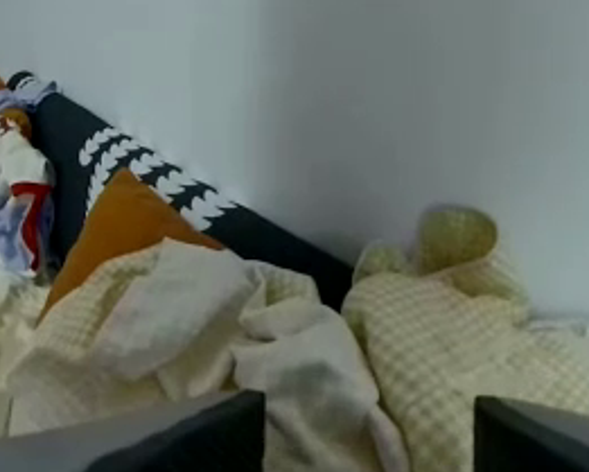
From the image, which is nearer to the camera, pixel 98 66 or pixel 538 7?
pixel 538 7

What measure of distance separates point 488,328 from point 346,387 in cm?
8.9

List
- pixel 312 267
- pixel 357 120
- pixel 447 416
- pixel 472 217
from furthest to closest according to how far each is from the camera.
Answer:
pixel 312 267, pixel 357 120, pixel 472 217, pixel 447 416

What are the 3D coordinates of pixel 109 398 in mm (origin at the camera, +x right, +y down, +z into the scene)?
(-92, 77, 154)

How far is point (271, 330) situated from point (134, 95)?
43.2 cm

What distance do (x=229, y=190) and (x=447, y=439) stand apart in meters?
0.32

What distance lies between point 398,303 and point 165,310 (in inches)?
4.41

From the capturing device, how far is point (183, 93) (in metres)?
0.37

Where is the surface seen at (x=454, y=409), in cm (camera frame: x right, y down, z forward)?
(5.6, 6.4, 10.7)

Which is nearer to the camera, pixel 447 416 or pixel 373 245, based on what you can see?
pixel 447 416

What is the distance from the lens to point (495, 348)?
0.465 ft

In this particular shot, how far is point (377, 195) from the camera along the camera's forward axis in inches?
9.82

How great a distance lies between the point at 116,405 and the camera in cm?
15.5

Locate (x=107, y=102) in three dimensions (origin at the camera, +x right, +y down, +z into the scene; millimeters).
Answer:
(-303, -206, 510)

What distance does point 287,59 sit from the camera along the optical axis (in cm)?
26.0

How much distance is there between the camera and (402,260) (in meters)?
0.24

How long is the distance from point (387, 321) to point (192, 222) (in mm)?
241

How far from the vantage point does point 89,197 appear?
461 millimetres

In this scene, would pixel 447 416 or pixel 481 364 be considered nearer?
pixel 447 416

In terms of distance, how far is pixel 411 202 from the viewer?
0.762 ft

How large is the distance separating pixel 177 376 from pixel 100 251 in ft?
0.55

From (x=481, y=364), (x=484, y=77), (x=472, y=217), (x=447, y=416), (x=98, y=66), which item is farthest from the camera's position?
(x=98, y=66)

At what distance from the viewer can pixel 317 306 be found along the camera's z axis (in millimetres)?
159
